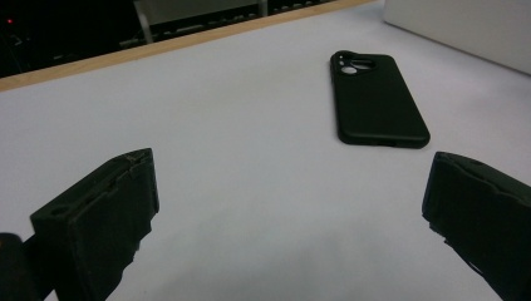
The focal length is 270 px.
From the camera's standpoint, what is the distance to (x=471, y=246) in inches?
2.91

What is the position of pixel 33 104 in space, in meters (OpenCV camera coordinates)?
(-0.255, -0.050, 0.297)

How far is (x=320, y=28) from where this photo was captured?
1.426 feet

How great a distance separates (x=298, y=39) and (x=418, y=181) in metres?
0.282

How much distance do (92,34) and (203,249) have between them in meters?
1.727

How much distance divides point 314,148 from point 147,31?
160.9cm

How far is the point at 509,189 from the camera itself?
0.212 feet

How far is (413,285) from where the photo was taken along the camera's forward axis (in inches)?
6.04

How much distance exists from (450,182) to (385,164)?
147 millimetres

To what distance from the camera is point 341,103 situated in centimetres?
26.5

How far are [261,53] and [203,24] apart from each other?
6.414ft

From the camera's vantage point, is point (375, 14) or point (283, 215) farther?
point (375, 14)

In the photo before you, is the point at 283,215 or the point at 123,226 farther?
the point at 283,215

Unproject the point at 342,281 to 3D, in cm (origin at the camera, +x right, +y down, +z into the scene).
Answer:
(4.4, 7.5, 15.6)

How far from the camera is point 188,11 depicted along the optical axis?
5.236 ft

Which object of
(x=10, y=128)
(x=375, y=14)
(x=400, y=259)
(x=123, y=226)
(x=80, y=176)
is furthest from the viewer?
(x=375, y=14)

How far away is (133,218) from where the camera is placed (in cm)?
7.5

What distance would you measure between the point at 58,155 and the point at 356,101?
0.912 ft

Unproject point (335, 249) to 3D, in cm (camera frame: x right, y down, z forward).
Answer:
(4.4, 6.2, 17.0)

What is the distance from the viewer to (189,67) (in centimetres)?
35.1

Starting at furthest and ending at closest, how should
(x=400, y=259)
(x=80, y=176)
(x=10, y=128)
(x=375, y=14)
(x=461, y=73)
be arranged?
(x=375, y=14) > (x=461, y=73) > (x=10, y=128) > (x=80, y=176) > (x=400, y=259)

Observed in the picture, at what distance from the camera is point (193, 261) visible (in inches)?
6.54

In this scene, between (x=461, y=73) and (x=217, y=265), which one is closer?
(x=217, y=265)
